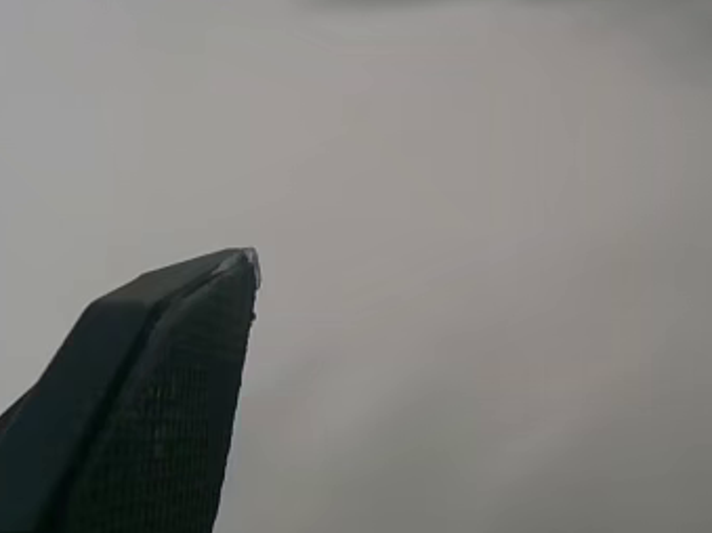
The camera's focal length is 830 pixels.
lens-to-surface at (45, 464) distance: 2.6 in.
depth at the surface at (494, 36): 9.3 in.
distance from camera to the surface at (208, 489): 3.5 in.
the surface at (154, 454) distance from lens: 2.9 in.
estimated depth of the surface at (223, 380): 3.7 in.
